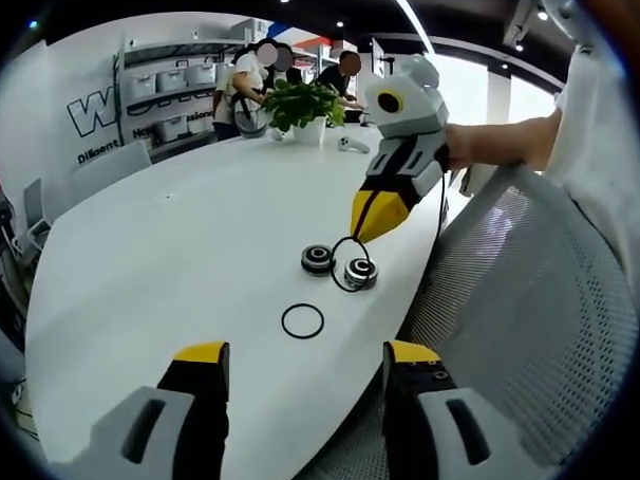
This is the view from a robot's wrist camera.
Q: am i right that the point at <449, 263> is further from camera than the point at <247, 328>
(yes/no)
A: Yes.
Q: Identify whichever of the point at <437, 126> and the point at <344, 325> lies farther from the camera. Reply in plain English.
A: For the point at <437, 126> versus the point at <344, 325>, the deeper object is the point at <344, 325>.
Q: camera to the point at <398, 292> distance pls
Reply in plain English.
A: The point at <398, 292> is at a depth of 25.5 centimetres.
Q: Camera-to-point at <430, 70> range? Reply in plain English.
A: The scene depth at the point at <430, 70> is 14.6 centimetres.
